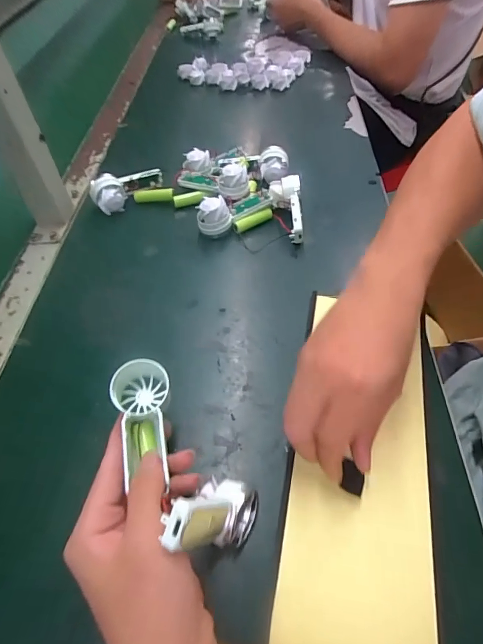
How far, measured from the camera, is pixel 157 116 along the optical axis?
0.669m

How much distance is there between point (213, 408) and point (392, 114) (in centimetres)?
83.8

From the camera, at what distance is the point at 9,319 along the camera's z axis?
39.7cm

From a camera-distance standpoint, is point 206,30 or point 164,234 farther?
point 206,30

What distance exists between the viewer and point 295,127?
620mm

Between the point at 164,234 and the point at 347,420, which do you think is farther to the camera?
the point at 164,234

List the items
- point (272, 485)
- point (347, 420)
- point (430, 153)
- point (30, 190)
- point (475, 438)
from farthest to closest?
point (30, 190) → point (475, 438) → point (430, 153) → point (272, 485) → point (347, 420)

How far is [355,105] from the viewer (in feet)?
2.133

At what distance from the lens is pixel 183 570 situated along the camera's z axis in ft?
0.697

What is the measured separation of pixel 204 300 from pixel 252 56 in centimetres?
64.6

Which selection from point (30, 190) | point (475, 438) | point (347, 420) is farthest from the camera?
point (30, 190)

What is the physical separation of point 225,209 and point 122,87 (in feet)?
1.465

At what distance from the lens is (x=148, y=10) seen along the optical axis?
1.283 meters

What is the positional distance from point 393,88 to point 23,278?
28.58 inches

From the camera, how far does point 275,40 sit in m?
0.824

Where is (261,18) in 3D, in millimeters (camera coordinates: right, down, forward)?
(46, -699, 890)

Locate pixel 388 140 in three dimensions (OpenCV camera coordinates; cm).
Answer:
(33.8, -41.9, 88.9)

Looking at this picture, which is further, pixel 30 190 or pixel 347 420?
pixel 30 190

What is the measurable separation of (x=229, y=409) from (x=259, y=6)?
40.75 inches

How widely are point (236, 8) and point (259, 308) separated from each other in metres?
0.877

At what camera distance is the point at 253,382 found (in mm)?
349

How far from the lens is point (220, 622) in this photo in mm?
245

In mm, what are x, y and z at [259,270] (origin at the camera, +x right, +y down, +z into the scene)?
(20, -57, 432)
